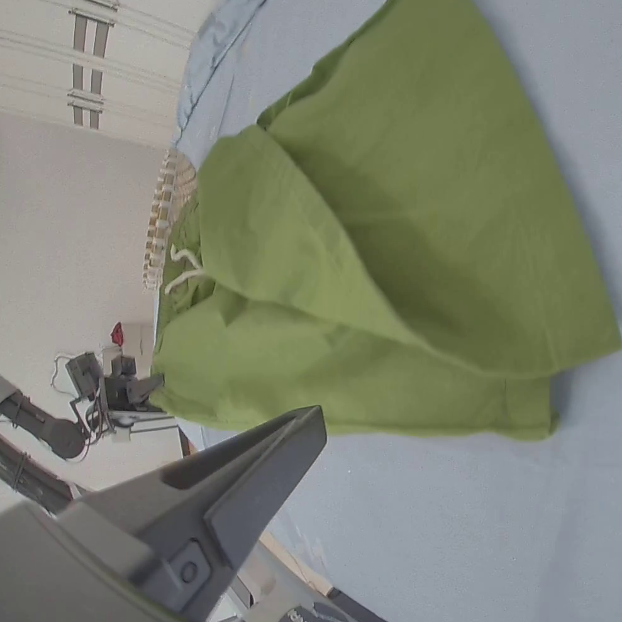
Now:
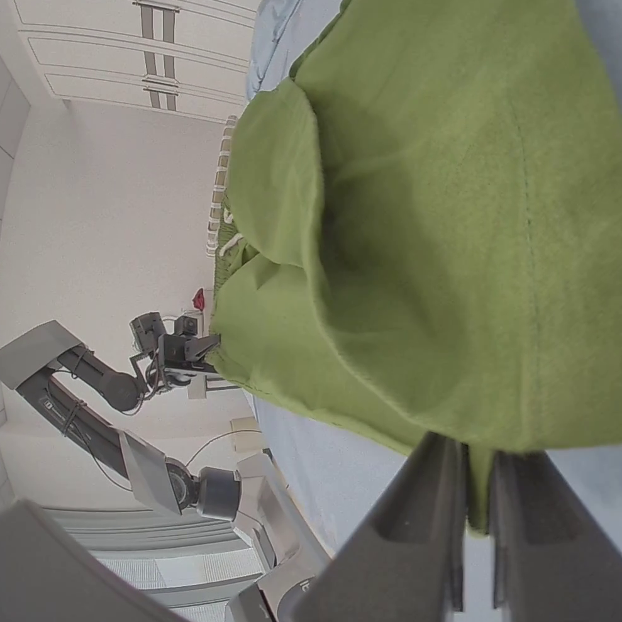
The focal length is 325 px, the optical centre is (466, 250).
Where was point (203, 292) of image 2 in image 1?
[122, 326]
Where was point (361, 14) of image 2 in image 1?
[343, 90]
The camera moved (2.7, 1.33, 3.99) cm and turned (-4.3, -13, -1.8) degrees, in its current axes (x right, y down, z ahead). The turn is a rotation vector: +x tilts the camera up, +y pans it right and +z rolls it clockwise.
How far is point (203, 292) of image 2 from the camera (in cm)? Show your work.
Same point in image 1: (122, 326)
Lens distortion: too large to triangulate
Estimated depth ≈ 250.3 cm
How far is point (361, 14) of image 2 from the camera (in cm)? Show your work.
Same point in image 1: (343, 90)
Lens distortion: too large to triangulate
Estimated depth ≈ 15.6 cm
